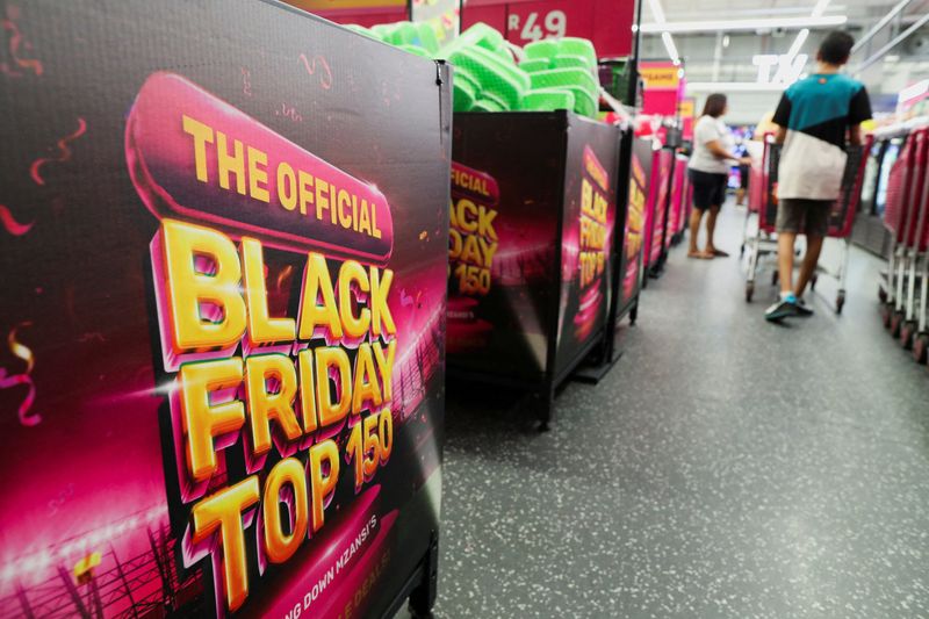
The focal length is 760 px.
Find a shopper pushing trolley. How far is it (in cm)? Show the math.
Pixel: (814, 164)
Edges: (782, 319), (837, 31)
Size in pixels = sqrt((837 - 782)^2 + (319 - 31)^2) = 293 px
Real size: about 152.4 cm
Depth = focal length * real size / size in pixels = 760 * 152.4 / 293 = 395.3 cm
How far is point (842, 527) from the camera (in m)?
2.201
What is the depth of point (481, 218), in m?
2.629
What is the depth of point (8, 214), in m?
1.079
